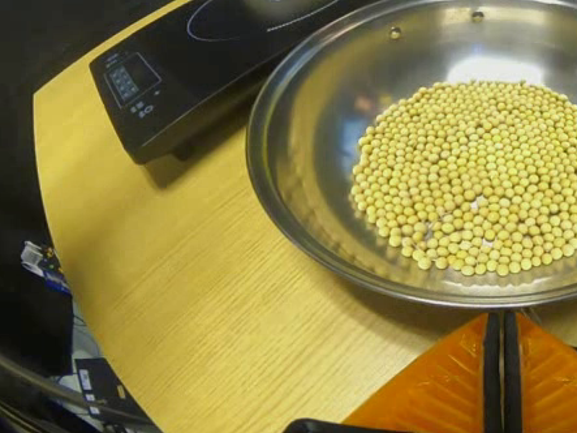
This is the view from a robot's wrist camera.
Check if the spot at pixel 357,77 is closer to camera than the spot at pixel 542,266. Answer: No.
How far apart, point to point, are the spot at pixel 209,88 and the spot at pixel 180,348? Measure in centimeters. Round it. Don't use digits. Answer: Twenty-one centimetres.
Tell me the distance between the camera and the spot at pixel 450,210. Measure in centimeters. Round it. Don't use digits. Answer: Twenty-two centimetres.
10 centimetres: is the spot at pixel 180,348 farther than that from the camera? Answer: Yes.
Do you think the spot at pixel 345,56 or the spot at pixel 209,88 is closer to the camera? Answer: The spot at pixel 345,56.
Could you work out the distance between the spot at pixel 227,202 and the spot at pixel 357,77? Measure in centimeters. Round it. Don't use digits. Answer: Fourteen centimetres.
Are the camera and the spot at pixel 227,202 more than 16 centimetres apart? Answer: Yes.
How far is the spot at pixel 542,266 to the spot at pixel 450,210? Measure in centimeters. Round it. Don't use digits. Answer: Six centimetres.
